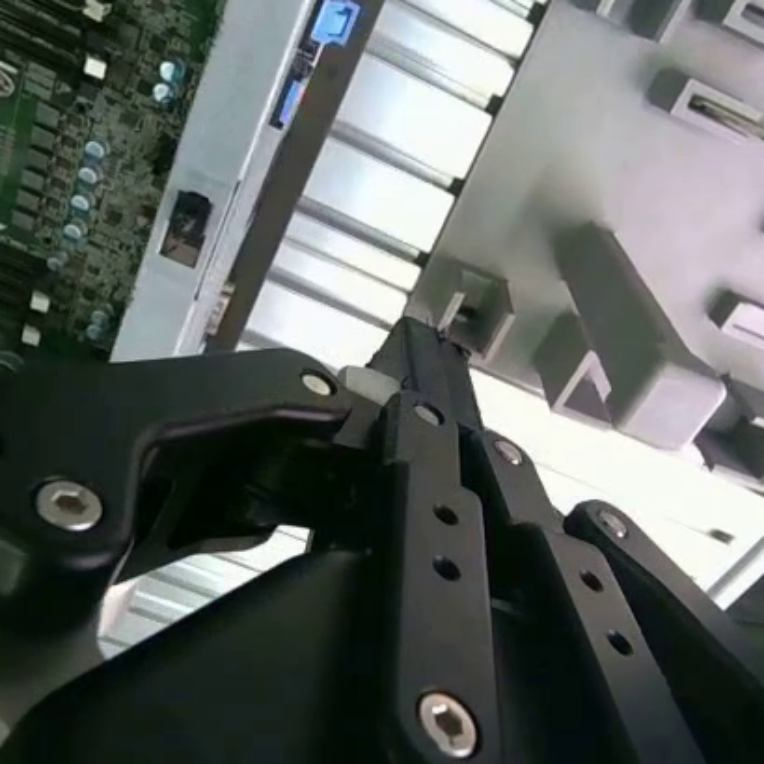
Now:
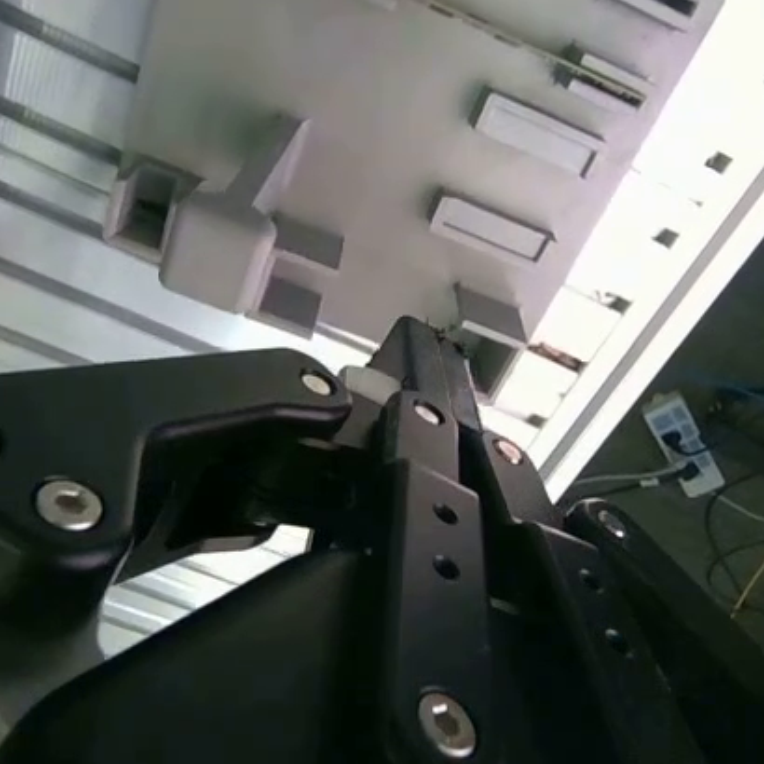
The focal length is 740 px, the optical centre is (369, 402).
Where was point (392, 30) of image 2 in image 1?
[714, 156]
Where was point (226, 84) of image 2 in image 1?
[547, 200]
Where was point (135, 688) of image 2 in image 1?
on the gripper
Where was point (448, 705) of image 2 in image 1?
on the gripper
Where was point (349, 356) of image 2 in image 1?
[605, 436]
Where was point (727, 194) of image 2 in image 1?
out of view
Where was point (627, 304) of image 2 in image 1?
out of view
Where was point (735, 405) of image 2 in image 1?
out of view
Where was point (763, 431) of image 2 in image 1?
out of view
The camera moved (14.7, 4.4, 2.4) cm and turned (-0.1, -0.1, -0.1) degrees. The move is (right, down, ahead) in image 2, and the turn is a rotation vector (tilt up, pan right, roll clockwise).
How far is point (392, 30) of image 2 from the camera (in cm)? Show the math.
Same point in image 1: (714, 156)
Lens distortion: small
Corrected for the turn = (714, 156) rotated by (0.1, 0.1, 0.1) degrees = (716, 155)
Shift in x = 716 − 392 = 324 px
Pixels from centre = 716 − 369 = 347 px
Depth = (focal length × move right − pixels from centre × move ahead) ÷ shift = (740 × 14.7 − 347 × 2.4) ÷ 324 = (10878 − 832.8) ÷ 324 = 10045.2 ÷ 324 = 31.0 cm
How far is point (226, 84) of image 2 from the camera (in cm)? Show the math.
Same point in image 1: (547, 200)
Lens distortion: small
Corrected for the turn = (547, 200) rotated by (0.1, 0.1, 0.1) degrees = (549, 199)
Shift in x = 549 − 226 = 323 px
Pixels from centre = 549 − 369 = 180 px
Depth = (focal length × move right − pixels from centre × move ahead) ÷ shift = (740 × 14.7 − 180 × 2.4) ÷ 323 = (10878 − 432) ÷ 323 = 10446 ÷ 323 = 32.3 cm
